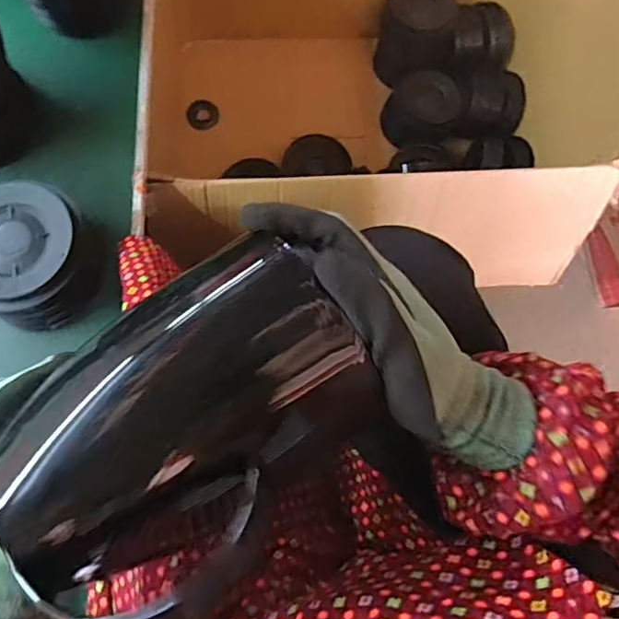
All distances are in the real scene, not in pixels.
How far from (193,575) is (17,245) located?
307 mm

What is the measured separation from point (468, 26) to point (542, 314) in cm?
72.2

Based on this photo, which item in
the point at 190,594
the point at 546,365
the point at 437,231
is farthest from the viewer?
the point at 437,231

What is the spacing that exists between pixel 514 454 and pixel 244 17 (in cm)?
93.4

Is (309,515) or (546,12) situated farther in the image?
(546,12)

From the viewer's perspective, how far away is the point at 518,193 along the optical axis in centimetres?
69.8

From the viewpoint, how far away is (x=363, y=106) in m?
1.023

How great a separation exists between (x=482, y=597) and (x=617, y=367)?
4.371 ft

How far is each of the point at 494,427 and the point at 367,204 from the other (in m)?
0.417

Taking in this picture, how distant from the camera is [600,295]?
1.436 m

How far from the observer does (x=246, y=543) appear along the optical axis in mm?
423

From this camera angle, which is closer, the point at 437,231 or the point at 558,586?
the point at 558,586

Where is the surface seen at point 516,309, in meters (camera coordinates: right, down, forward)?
(0.490, -0.007, 1.391)

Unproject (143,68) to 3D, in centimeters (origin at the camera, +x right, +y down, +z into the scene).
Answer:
(-19.4, -28.1, 59.6)

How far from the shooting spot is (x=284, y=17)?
0.998 m

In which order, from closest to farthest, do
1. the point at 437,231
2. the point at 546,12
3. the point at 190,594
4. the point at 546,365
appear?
the point at 546,365 < the point at 190,594 < the point at 437,231 < the point at 546,12

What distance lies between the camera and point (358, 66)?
1.023 metres

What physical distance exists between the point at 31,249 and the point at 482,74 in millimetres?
822

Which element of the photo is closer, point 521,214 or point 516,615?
point 516,615

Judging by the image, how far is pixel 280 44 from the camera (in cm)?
100.0

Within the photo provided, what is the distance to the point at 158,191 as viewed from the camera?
62.7cm

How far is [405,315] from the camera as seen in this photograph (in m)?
0.271

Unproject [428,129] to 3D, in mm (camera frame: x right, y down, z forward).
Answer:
(211, -328, 988)
